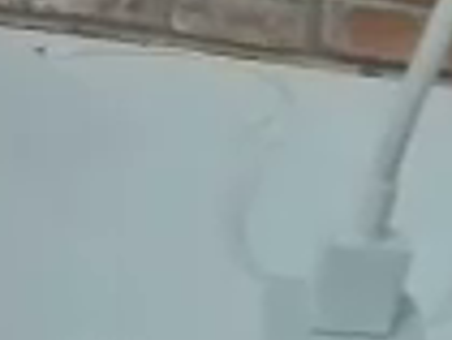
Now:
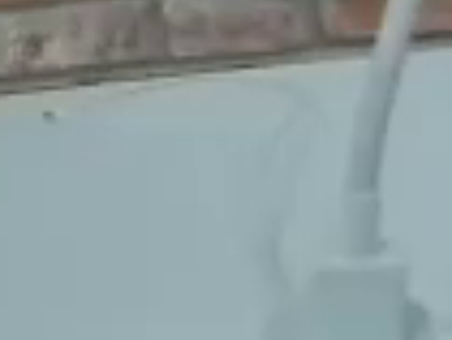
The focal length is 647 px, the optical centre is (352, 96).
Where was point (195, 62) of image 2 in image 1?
[192, 39]
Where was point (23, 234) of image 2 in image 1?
[1, 152]
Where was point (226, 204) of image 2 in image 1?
[203, 171]
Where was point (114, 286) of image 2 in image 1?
[85, 217]
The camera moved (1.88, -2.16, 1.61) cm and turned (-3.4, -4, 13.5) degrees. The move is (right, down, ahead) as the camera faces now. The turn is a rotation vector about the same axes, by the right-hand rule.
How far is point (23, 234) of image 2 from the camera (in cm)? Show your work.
Match in image 1: (1, 152)
Lens distortion: too large to triangulate
Depth by eye ≈ 31.0 cm
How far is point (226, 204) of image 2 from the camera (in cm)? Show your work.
Match in image 1: (203, 171)
Lens distortion: small
With the camera's turn undone = (203, 171) rotated by (3.4, 4, -13.5) degrees = (267, 159)
Disparity in y = 159 - 204 = -45 px
Pixels from centre = 159 - 96 = 63 px
Depth = (focal length · move down - pixels from centre · move ahead) / disparity = (647 · (-2.16) - 63 · 1.61) / (-45) = (-1397.52 - 101.43) / (-45) = -1498.95 / (-45) = 33.3 cm
